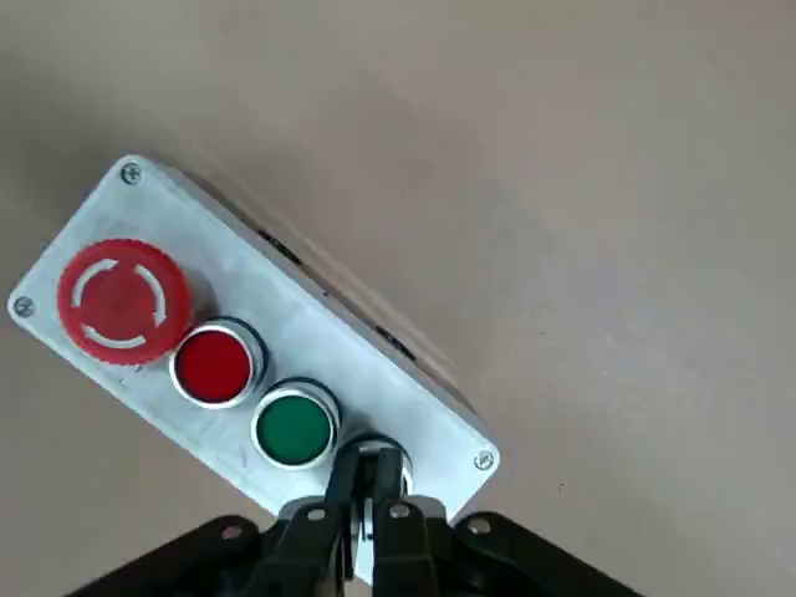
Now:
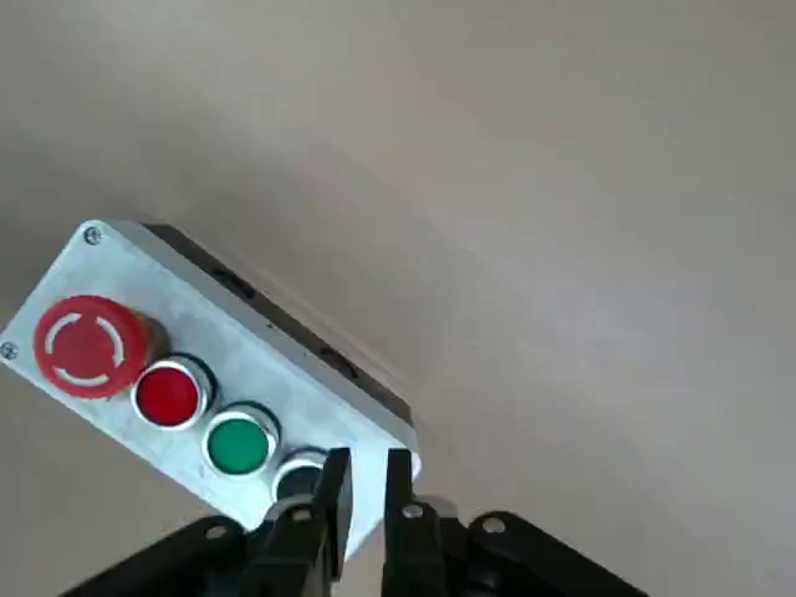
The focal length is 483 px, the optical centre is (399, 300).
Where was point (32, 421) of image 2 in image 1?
[43, 394]
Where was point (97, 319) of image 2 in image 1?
[137, 267]
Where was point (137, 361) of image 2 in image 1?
[180, 321]
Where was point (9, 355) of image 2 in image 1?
[24, 312]
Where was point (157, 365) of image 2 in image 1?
[203, 327]
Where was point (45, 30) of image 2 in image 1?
out of view
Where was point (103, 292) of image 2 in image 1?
[143, 238]
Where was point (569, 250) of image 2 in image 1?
[654, 230]
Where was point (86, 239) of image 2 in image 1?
[123, 177]
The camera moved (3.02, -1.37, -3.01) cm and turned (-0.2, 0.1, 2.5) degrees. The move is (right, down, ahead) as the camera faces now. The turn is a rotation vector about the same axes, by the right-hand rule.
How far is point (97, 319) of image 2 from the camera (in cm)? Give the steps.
Match in image 1: (137, 267)
Lens distortion: small
Corrected for the turn = (137, 267) rotated by (0.2, -0.1, -2.5) degrees = (135, 277)
Parallax in y = 277 - 319 = -42 px
Pixels from centre = 277 - 300 = -23 px
Depth = (focal length * move down - pixels from centre * move ahead) / parallax = (483 * (-1.37) - (-23) * (-3.01)) / (-42) = (-661.71 - 69.23) / (-42) = -730.94 / (-42) = 17.4 cm
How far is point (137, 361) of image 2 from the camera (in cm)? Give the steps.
Match in image 1: (180, 321)
Lens distortion: small
Corrected for the turn = (180, 321) rotated by (0.2, -0.1, -2.5) degrees = (180, 329)
Parallax in x = 180 - 137 = 43 px
Pixels from centre = 180 - 399 = -219 px
Depth = (focal length * move right - pixels from centre * move ahead) / parallax = (483 * 3.02 - (-219) * (-3.01)) / 43 = (1458.66 - 659.19) / 43 = 799.47 / 43 = 18.6 cm
